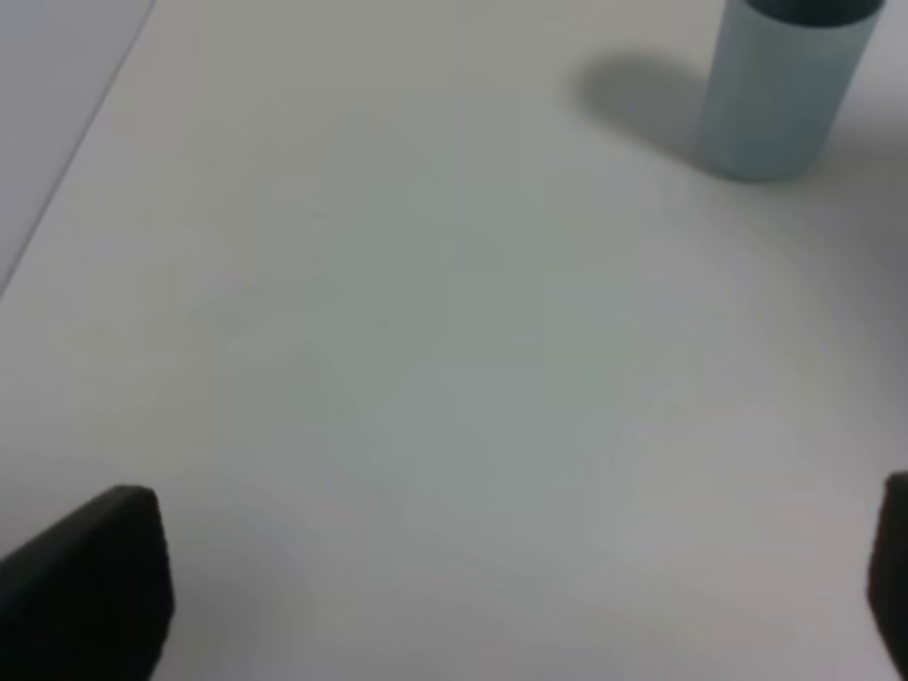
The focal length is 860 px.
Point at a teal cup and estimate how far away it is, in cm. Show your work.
Position in the image: (783, 85)
Edge pixels: (711, 67), (843, 97)
Size in pixels = √((843 − 711)² + (97 − 67)²) = 135 px
Physical size ≈ 5.8 cm
Distance from the camera = focal length × physical size / size in pixels = 860 × 5.8 / 135 = 36.9 cm
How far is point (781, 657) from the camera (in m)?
0.29
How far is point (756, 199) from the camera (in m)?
0.42
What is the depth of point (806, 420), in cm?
35.1
